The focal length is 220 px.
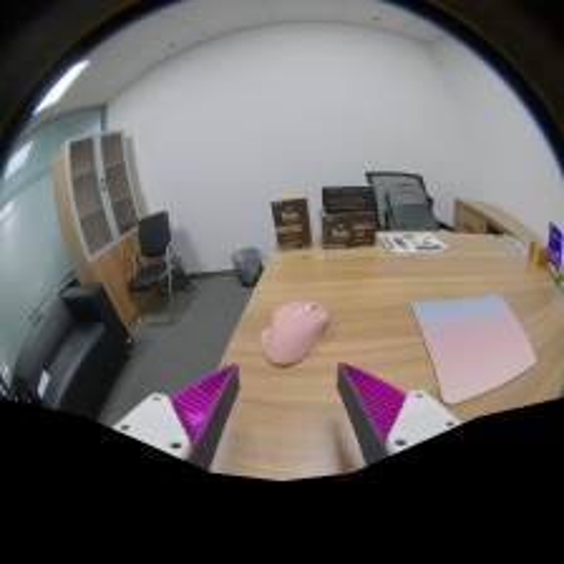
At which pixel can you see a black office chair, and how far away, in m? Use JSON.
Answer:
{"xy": [399, 197], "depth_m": 1.113}

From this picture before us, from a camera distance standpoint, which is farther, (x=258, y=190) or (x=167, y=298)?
(x=167, y=298)

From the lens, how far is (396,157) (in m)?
1.397

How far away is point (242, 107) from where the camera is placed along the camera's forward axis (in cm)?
134.9

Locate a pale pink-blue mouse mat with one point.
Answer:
(472,346)

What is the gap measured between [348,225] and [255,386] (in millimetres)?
455

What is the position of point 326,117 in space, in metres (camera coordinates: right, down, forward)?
(0.339, -1.279, 1.332)

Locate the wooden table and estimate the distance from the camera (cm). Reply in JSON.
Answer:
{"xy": [353, 283], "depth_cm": 44.2}

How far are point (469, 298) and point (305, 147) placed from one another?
5.310 feet

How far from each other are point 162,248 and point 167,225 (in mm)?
204

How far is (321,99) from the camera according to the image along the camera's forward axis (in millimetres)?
1248

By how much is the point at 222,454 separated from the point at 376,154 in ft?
6.285

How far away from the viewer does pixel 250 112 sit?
1.374 m

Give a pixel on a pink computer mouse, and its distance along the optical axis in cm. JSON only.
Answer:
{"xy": [295, 331], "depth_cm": 30.2}

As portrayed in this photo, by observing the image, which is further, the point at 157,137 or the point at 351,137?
the point at 157,137

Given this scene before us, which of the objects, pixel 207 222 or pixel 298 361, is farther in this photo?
pixel 207 222

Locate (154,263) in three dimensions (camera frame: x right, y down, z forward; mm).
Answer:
(-1333, -192, 2023)

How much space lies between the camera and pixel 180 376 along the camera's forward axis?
3.775ft

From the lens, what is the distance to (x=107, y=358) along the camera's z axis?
3.340ft

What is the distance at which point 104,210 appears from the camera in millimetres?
1347

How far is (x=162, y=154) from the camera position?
1606mm

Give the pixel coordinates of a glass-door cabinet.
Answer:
[101,197]

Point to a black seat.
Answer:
[71, 353]
